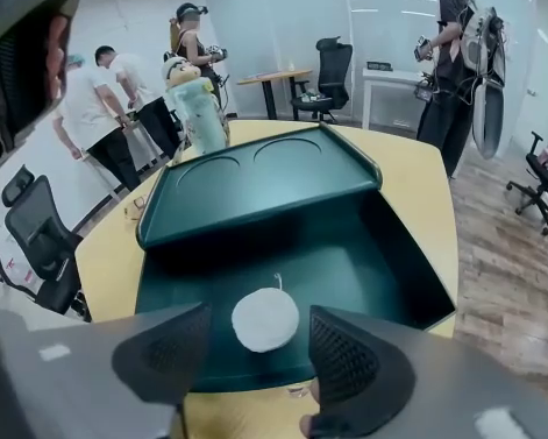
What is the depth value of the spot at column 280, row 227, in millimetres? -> 166 mm
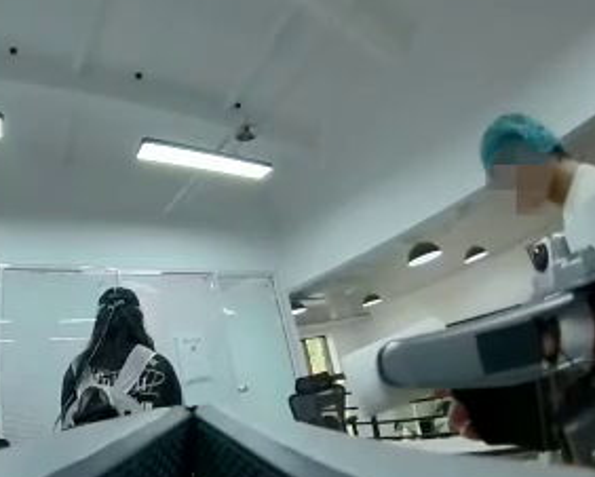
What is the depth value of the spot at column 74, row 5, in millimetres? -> 1473 mm
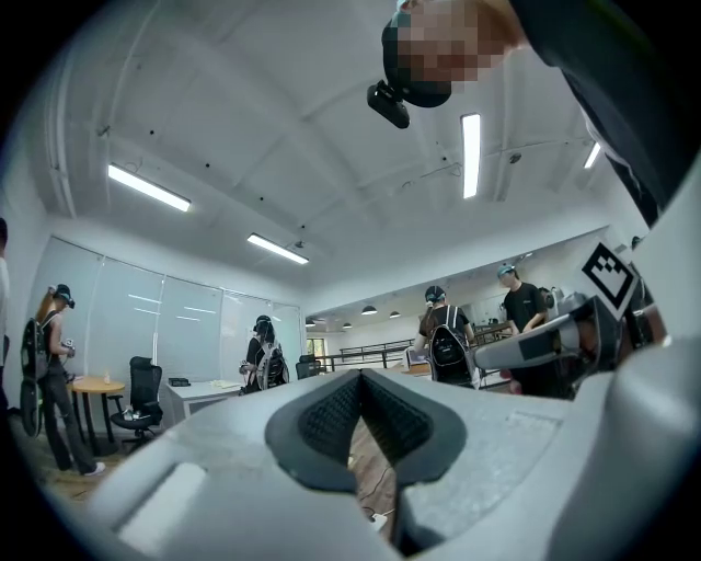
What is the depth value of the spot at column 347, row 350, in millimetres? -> 5537 mm
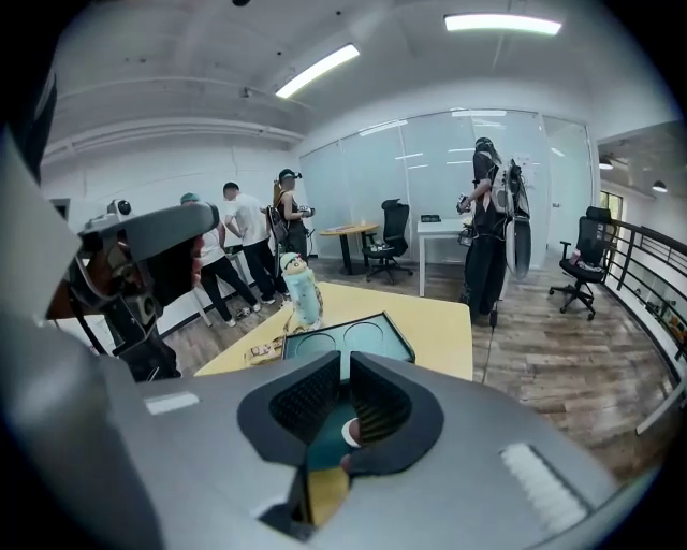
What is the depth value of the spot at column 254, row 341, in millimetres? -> 415 mm
